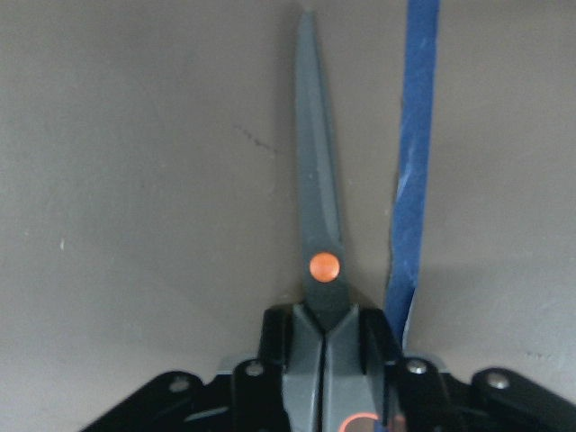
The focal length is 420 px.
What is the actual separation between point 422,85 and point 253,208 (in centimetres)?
6.8

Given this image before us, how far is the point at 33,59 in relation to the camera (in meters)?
0.13

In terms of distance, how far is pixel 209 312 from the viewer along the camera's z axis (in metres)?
0.15

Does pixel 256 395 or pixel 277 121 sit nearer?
pixel 256 395

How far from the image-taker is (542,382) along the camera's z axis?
0.503 ft

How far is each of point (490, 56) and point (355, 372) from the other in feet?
0.37

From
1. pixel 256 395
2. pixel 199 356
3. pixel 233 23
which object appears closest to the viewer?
pixel 256 395

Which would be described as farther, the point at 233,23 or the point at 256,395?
the point at 233,23

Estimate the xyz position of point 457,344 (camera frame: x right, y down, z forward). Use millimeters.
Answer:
(60, 47, 150)

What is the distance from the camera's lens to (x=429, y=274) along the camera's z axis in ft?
0.48

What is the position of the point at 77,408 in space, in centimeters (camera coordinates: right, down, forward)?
(-8.2, 7.4, 15.9)

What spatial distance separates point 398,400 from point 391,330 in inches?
1.80

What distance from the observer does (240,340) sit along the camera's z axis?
151 millimetres

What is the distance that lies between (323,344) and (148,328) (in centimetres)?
6.3

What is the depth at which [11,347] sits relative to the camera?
0.504ft

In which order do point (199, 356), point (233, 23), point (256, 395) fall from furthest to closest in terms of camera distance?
point (199, 356) > point (233, 23) > point (256, 395)

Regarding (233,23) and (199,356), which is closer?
(233,23)

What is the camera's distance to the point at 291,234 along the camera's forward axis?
0.14 metres

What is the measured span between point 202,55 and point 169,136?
0.092 feet

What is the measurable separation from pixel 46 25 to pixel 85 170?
4.7 cm

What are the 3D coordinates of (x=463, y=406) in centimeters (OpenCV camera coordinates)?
(4.4, 4.9, 10.6)

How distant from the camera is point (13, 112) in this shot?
137mm

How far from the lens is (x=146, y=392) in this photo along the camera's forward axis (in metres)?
0.10
